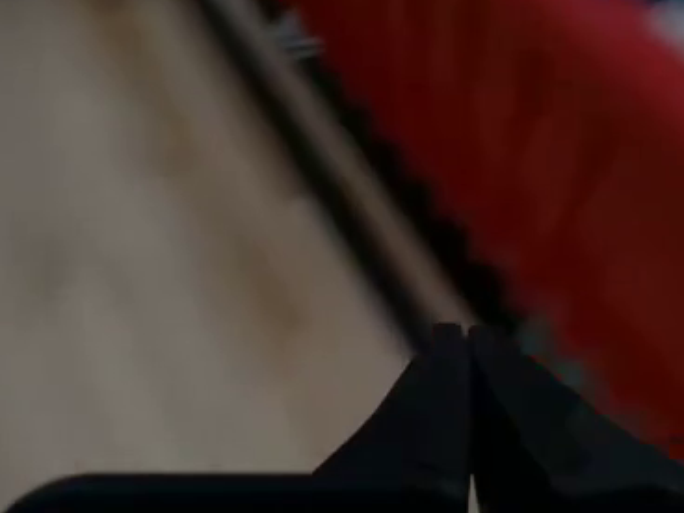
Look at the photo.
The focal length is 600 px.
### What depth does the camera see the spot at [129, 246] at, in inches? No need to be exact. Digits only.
15

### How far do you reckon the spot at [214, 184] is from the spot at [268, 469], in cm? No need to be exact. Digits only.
18

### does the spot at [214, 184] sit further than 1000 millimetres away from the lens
Nope

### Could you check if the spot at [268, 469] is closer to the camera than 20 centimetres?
Nope

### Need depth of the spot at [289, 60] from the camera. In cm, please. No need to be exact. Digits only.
44

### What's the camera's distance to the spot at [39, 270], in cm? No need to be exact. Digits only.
39

